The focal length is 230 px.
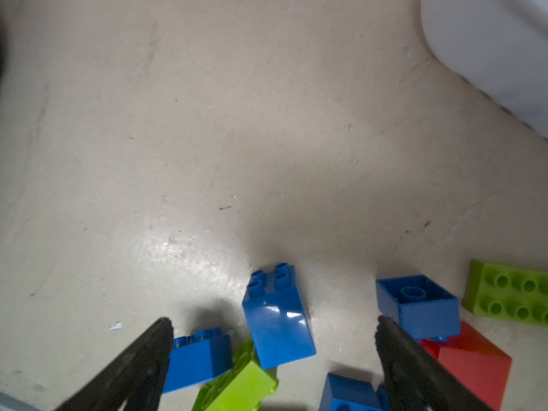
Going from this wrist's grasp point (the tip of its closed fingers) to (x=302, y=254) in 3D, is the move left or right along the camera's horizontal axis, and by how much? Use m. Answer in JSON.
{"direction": "right", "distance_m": 0.019}

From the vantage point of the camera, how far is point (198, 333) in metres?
0.143

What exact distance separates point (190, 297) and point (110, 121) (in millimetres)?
124

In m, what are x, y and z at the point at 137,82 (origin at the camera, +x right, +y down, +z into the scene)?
(-0.090, -0.076, 0.151)

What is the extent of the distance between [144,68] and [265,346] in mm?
177

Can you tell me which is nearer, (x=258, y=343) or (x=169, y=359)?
(x=169, y=359)

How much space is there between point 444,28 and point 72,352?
0.307 meters

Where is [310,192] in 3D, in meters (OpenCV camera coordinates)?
(0.024, -0.008, 0.154)

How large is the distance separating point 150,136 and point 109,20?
73 mm

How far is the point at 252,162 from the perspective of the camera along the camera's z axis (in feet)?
0.503

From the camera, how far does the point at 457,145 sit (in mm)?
148

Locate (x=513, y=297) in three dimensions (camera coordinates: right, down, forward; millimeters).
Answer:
(150, 54, 145)

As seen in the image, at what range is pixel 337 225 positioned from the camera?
155 mm

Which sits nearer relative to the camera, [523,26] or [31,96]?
[523,26]

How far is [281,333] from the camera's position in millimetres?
129

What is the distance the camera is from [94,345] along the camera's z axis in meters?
0.171

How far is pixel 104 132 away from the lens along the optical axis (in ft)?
0.509

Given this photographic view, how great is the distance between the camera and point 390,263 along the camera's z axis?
156mm

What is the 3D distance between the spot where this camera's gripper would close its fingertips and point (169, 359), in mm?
45

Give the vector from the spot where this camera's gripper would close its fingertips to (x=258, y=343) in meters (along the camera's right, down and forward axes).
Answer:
(-0.010, 0.022, 0.034)

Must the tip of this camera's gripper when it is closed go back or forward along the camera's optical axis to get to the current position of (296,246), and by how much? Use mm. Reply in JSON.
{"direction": "forward", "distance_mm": 62}

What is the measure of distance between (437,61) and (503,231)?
0.112m

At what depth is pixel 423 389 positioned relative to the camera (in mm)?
68

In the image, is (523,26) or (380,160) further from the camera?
(380,160)

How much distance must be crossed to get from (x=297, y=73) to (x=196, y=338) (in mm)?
167
